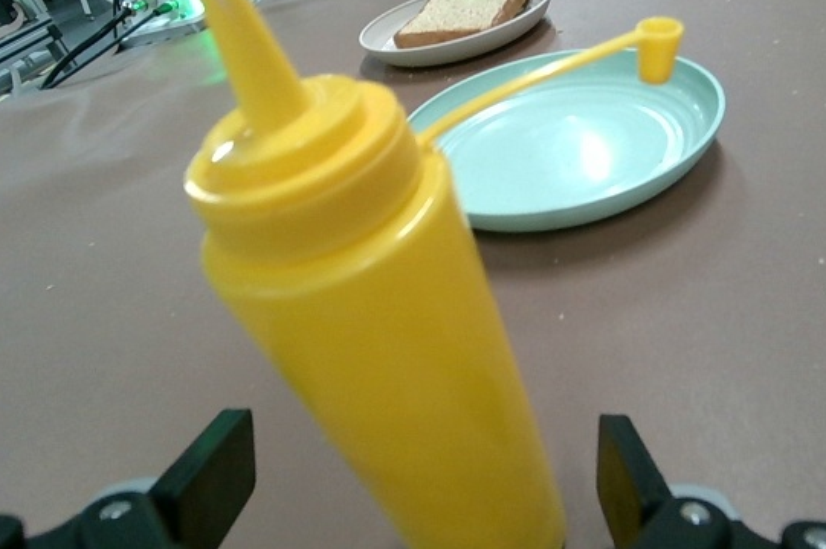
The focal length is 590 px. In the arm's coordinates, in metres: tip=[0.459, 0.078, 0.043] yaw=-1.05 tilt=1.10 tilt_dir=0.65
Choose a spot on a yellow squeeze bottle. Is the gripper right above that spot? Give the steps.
Yellow squeeze bottle: pixel (339, 250)
Going straight down, the gripper lands at: (477, 519)
Gap right in the picture ~ 0.013 m, ignoring height (the point only appears left of the landing spot because of the viewpoint)
Gap up in the picture ~ -0.031 m, ignoring height (the point only appears above the landing spot because of the viewpoint)
Picture right, in the arm's axes = (cos(yaw), sin(yaw)) = (cos(-1.05), sin(-1.05)) = (0.498, -0.867)
Picture up, in the arm's axes = (-sin(yaw), cos(yaw)) = (0.867, 0.498)
Move = gap right * picture right + gap up * picture up = 0.013 * (0.498, -0.867) + (-0.031) * (0.867, 0.498) = (-0.020, -0.027) m
New position = tip + move = (0.459, 0.078) + (-0.020, -0.027) = (0.439, 0.051) m
Length of the move = sqrt((-0.020)**2 + (-0.027)**2) = 0.034 m
Lined up (within 0.02 m)? 0.034 >= 0.02, so no
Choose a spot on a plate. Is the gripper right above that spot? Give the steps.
Plate: pixel (577, 148)
Going straight down, the gripper lands at: (477, 519)
Gap right in the picture ~ 0.068 m
Gap up in the picture ~ 0.216 m
Picture right, in the arm's axes = (cos(yaw), sin(yaw)) = (cos(-1.05), sin(-1.05)) = (0.498, -0.867)
Picture up, in the arm's axes = (-sin(yaw), cos(yaw)) = (0.867, 0.498)
Move = gap right * picture right + gap up * picture up = 0.068 * (0.498, -0.867) + 0.216 * (0.867, 0.498) = (0.221, 0.049) m
New position = tip + move = (0.459, 0.078) + (0.221, 0.049) = (0.680, 0.127) m
Length of the move = sqrt(0.221**2 + 0.049**2) = 0.226 m
Lined up (within 0.02 m)? 0.226 >= 0.02, so no
